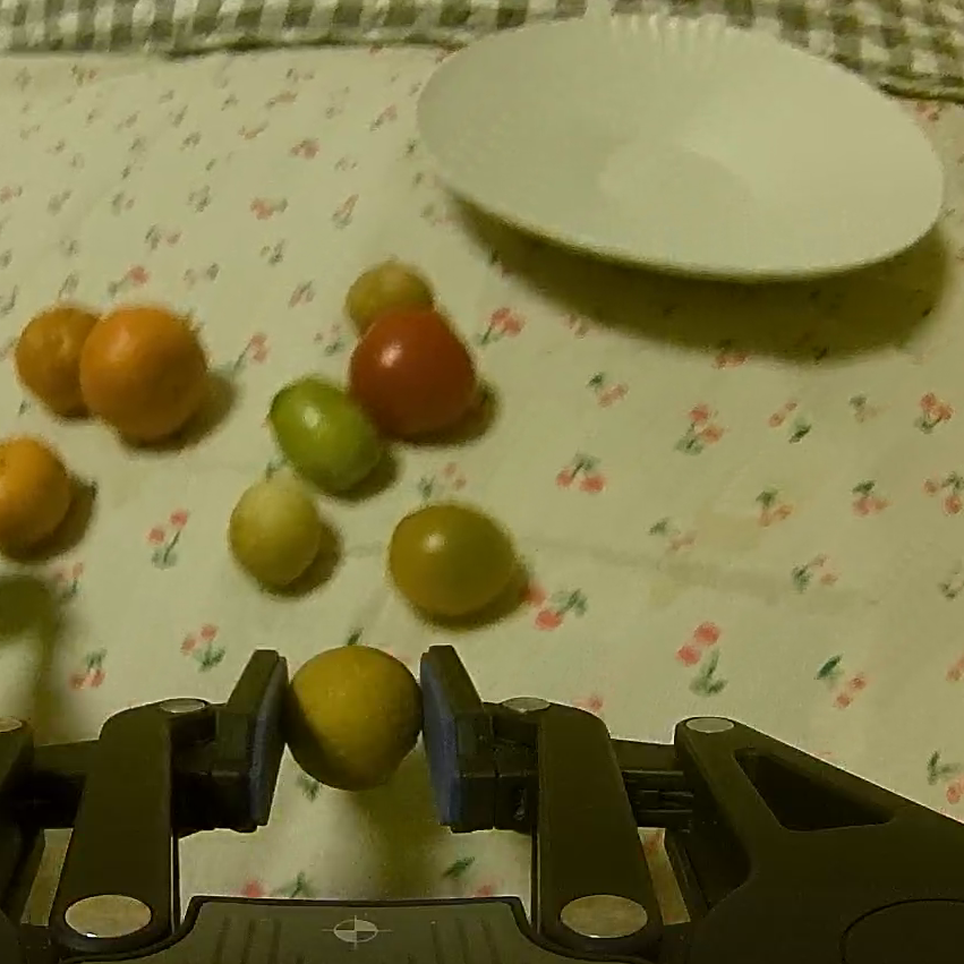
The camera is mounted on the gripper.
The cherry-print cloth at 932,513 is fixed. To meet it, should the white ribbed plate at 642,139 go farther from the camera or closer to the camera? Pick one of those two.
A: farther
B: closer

B: closer

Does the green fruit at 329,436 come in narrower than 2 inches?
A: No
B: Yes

B: Yes

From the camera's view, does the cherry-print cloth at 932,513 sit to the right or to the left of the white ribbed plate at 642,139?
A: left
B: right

B: right

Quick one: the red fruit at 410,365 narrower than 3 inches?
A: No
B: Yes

B: Yes

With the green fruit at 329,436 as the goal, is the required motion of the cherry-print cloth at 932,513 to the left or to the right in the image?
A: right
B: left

B: left

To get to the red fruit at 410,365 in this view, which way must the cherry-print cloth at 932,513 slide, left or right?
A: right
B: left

B: left

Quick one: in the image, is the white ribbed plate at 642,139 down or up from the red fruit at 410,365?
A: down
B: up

B: up

